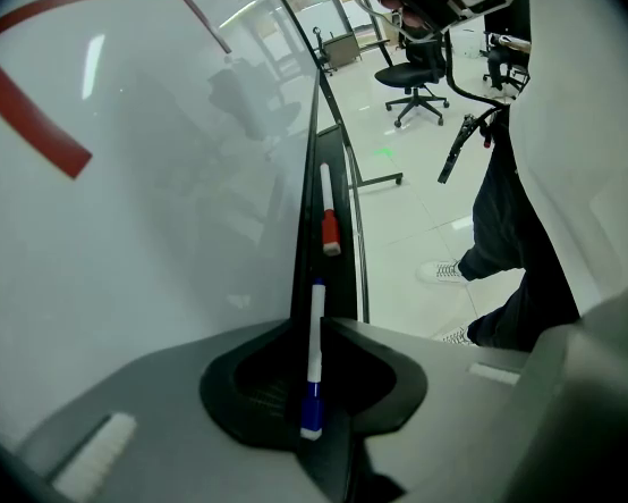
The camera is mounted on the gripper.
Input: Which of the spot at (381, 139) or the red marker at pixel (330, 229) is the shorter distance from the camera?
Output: the red marker at pixel (330, 229)
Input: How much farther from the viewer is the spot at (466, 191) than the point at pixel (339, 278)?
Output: 0.743 metres
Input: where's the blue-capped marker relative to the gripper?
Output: between the gripper's jaws
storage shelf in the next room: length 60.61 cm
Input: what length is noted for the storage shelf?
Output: The storage shelf is noted as 60.61 cm long.
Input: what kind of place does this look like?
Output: It looks like an indoor office or lab with a shiny, light-coloured tiled floor.
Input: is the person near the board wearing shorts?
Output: no, long dark trousers
